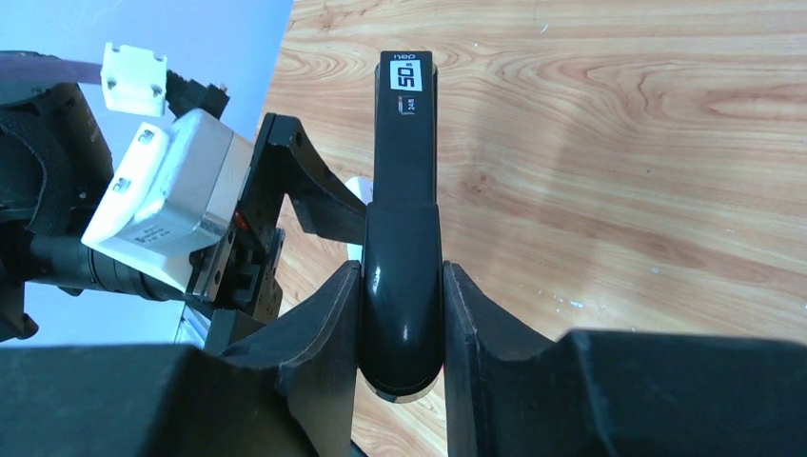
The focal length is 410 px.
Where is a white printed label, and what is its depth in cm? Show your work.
Position in the image: (404, 69)
Edge pixels: (390, 75), (421, 75)
Size in the image = 421 − 390 = 31 px
True size ≈ 1.3 cm
Distance = focal length × true size / size in the image = 410 × 1.3 / 31 = 17.2 cm
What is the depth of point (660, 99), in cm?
26.7
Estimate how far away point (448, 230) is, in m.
0.36
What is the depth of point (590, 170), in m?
0.29
